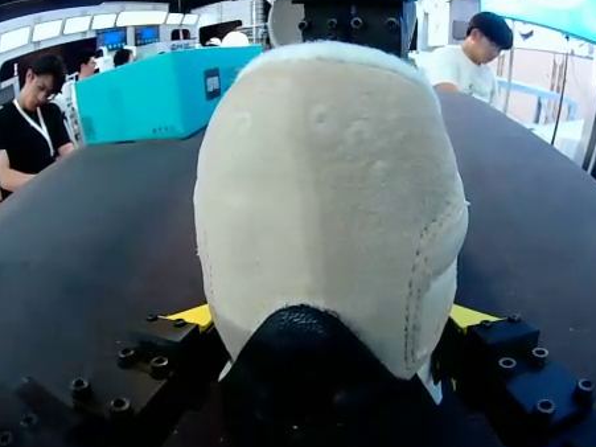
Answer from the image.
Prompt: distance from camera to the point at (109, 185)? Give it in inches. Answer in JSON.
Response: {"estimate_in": 11.2}

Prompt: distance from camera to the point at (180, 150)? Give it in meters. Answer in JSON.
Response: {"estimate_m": 0.361}

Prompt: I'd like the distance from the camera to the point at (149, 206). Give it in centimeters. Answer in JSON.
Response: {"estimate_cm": 24.0}

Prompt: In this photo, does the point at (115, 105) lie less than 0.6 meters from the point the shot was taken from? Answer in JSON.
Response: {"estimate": true}

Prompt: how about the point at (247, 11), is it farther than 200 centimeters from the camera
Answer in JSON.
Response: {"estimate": true}

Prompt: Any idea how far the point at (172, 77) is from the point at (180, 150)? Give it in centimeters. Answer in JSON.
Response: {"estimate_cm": 11.4}

